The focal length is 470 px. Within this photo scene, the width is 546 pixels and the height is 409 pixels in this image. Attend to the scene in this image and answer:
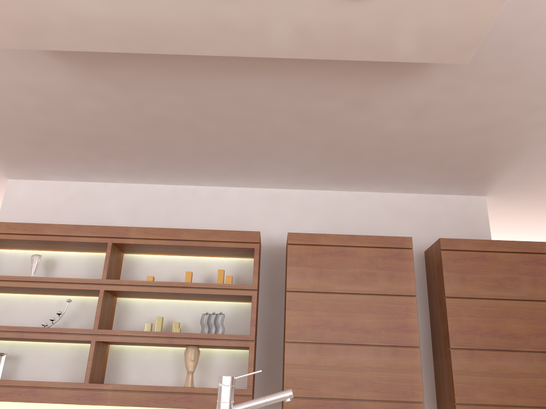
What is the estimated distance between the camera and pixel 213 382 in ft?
10.9

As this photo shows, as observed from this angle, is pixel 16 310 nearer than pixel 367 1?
No

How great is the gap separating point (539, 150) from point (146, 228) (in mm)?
2773

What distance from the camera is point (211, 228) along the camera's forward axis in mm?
3826

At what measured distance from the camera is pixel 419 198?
155 inches

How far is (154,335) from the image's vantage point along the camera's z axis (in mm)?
3161

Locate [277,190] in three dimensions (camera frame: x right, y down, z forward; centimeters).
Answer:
(4, -12, 395)

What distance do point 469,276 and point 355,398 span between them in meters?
1.16

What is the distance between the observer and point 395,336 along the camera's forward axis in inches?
125

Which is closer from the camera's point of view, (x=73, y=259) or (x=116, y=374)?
(x=116, y=374)

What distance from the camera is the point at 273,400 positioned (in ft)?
3.99

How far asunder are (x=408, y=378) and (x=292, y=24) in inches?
91.5

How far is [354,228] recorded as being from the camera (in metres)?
3.83

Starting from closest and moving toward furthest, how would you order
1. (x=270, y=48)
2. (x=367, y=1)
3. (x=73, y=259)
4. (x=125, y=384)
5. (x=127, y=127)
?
(x=367, y=1)
(x=270, y=48)
(x=127, y=127)
(x=125, y=384)
(x=73, y=259)

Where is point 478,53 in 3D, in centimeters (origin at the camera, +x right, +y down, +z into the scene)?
(100, -73, 230)

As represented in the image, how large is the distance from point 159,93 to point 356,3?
1.32 metres

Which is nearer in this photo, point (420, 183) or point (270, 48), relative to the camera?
point (270, 48)

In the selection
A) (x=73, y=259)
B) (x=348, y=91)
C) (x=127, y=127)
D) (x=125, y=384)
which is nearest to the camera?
(x=348, y=91)

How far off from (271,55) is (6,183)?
3011 millimetres

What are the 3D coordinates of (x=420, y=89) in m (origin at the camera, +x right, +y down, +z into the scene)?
(0.81, -0.63, 2.59)

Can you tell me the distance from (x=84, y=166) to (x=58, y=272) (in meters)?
0.84

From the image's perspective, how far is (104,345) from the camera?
3.32 m

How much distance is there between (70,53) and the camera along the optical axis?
2411mm
